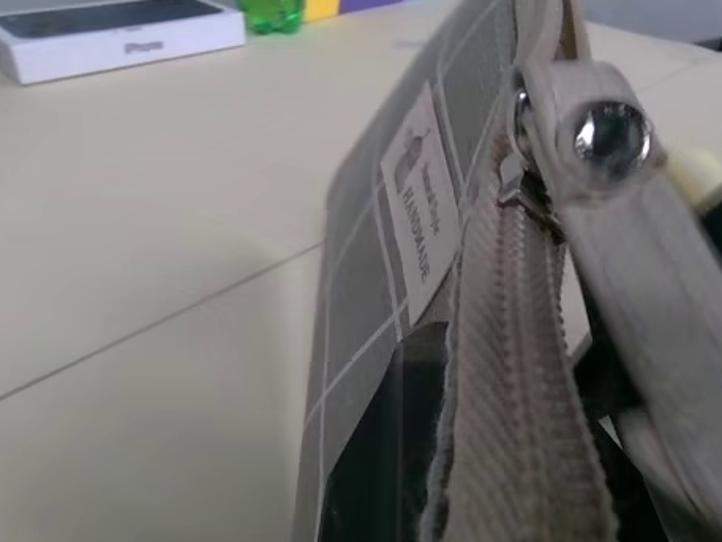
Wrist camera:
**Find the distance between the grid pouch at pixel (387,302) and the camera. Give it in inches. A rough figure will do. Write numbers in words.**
five inches

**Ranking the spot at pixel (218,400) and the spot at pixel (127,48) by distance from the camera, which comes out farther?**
the spot at pixel (127,48)

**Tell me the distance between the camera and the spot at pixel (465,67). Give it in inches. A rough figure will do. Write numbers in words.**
five inches

